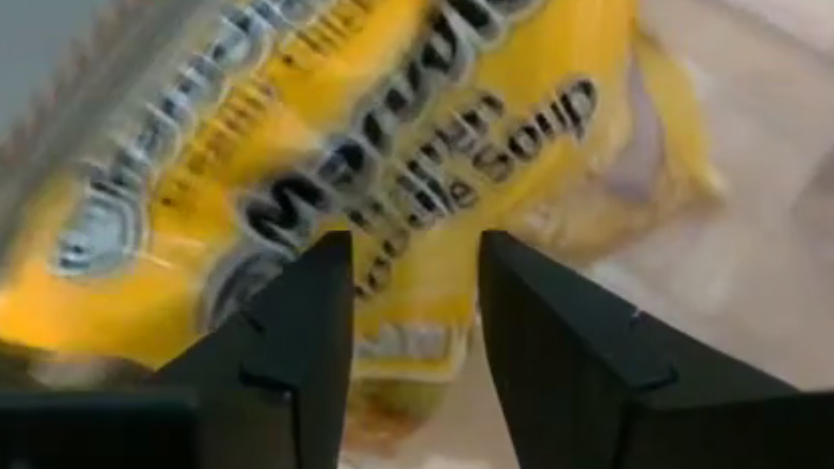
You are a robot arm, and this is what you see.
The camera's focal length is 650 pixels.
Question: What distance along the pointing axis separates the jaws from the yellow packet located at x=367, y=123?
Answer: Roughly 0.3 inches.

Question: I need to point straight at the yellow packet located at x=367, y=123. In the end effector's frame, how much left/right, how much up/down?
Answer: Left 0.3 inches; up 0.9 inches.

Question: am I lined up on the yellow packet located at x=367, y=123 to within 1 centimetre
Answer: no

